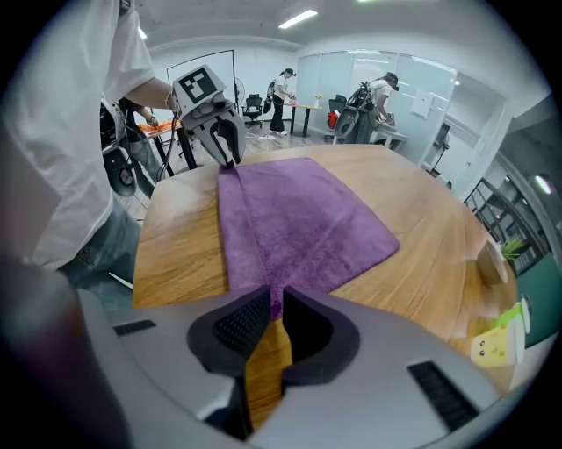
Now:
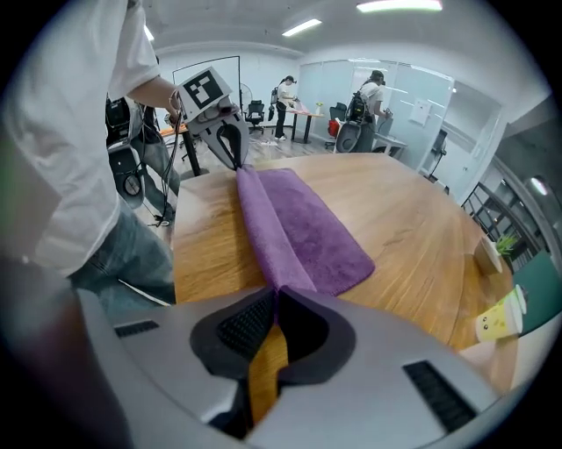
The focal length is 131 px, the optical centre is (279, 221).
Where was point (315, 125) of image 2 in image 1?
[314, 118]
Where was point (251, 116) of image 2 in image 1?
[249, 110]
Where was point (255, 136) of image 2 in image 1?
[253, 130]
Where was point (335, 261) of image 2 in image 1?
[290, 274]
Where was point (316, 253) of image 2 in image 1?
[269, 263]
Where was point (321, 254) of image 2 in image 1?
[275, 265]
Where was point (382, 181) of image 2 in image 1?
[374, 174]
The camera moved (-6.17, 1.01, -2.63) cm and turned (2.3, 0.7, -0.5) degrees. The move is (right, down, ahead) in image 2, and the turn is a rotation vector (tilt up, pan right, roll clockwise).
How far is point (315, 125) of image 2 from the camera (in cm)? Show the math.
In image 1: (314, 118)
Lens distortion: too large to triangulate
Depth by eye ~ 352.6 cm
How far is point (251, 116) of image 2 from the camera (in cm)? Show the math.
In image 1: (249, 110)
Lens distortion: too large to triangulate
Depth by eye ~ 354.2 cm
